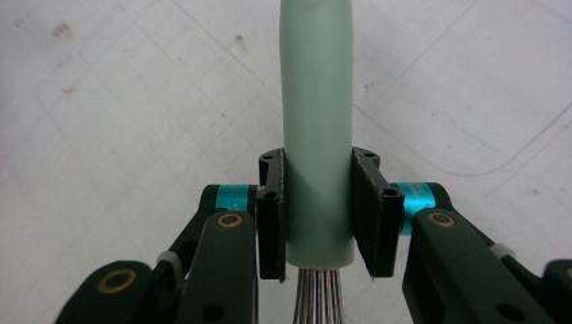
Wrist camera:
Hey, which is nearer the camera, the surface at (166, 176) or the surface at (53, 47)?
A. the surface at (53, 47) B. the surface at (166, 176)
B
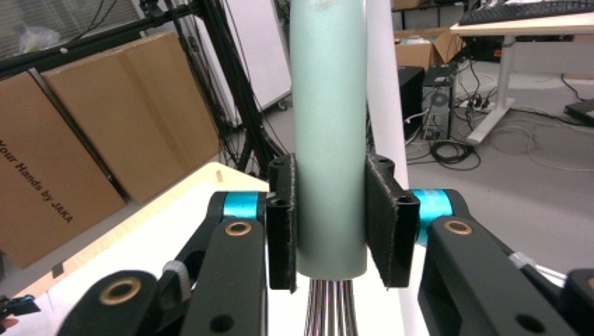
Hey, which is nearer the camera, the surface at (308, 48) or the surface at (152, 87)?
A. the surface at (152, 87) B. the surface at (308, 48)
B
